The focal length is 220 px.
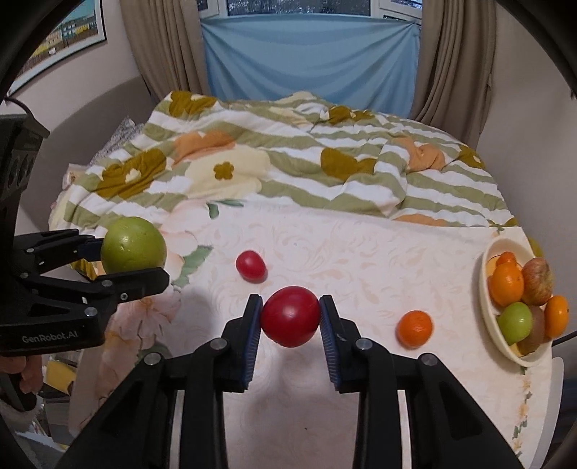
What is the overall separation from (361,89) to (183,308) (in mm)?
1448

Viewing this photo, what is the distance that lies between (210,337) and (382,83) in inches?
58.84

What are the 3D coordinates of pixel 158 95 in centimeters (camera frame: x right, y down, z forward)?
(-86.3, -100.1, 101.3)

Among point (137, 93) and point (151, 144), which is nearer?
point (151, 144)

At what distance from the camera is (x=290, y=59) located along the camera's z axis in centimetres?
97.9

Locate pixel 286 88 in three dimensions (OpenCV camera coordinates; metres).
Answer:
(-0.015, -1.006, 1.143)

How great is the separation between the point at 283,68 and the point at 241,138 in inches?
29.56

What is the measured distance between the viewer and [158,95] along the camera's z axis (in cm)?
101.0

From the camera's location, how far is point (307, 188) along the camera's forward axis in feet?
2.00

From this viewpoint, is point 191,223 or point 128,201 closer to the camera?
point 191,223

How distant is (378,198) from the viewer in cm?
48.7

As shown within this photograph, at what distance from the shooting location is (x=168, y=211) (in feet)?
1.97

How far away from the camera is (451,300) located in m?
0.21

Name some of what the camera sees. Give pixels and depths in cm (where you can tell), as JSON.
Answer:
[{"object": "large red fruit", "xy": [290, 316], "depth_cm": 10.1}, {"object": "cream bowl", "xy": [484, 284]}, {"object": "striped flowered blanket", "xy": [288, 162], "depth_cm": 64.1}, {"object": "orange", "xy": [414, 328], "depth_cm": 17.3}, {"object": "counter", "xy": [360, 252], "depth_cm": 25.9}]

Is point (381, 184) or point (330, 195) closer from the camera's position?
point (381, 184)

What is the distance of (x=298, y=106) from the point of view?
0.92 metres

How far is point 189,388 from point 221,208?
29.2 centimetres

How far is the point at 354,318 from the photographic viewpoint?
0.21 metres
